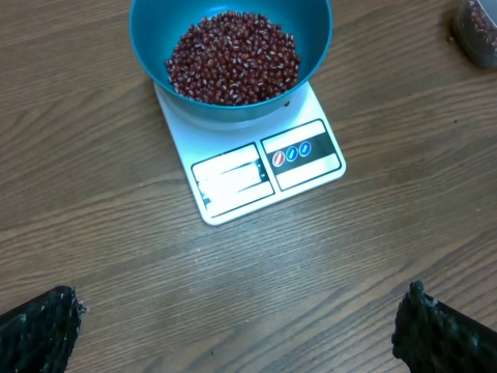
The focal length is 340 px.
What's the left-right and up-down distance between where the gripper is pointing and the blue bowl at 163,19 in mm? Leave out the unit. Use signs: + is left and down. 75, -75
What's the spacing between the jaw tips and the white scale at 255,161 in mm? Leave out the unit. 243
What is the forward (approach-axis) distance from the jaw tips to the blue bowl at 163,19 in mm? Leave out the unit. 278
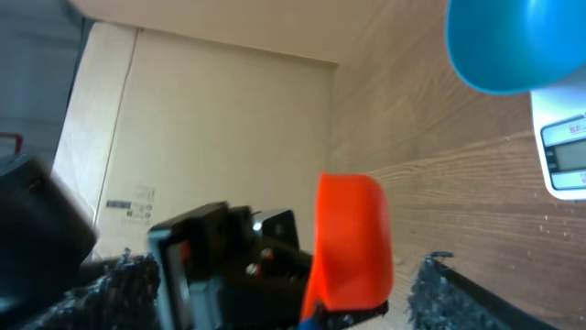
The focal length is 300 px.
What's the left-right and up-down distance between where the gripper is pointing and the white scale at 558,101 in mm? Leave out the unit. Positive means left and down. -222, -16
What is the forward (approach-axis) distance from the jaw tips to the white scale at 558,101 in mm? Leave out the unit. 175
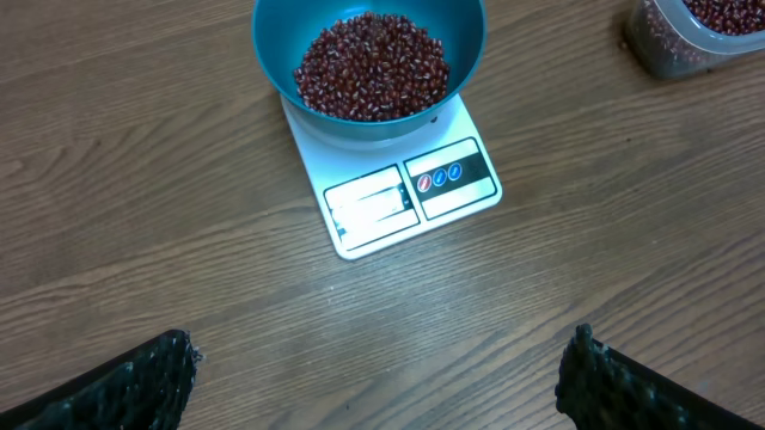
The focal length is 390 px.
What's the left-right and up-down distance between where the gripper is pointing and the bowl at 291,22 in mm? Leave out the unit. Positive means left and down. 75, -75
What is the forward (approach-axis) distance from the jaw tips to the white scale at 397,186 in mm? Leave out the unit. 237
